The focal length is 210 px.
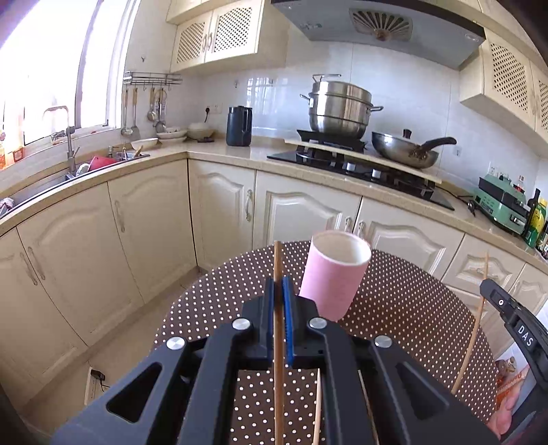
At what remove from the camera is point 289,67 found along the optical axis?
3.397 feet

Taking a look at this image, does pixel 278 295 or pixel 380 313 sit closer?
pixel 278 295

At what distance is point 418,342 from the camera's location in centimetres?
23.6

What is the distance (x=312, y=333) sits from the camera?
73 mm

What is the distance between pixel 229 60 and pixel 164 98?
566mm

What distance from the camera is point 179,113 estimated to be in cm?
130.0

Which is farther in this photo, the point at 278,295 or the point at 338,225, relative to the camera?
the point at 338,225

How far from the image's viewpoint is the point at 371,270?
0.392m

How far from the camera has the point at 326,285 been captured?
0.817ft

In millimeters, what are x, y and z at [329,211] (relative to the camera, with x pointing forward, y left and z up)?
(725, -188, 61)

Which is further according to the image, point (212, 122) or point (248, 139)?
point (212, 122)

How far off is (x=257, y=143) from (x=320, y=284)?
3.769ft

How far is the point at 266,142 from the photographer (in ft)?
4.229

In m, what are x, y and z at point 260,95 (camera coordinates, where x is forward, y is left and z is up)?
(1.209, 0.102, 0.896)

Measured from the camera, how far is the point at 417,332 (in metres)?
0.253

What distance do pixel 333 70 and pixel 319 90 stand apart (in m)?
0.422

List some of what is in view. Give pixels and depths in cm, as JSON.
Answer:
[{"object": "wooden chopstick", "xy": [278, 259], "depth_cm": 14.4}, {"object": "stacked steel pot", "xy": [338, 107], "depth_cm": 72.1}, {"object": "wok", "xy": [404, 150], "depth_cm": 64.1}]

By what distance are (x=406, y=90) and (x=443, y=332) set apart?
1167 mm
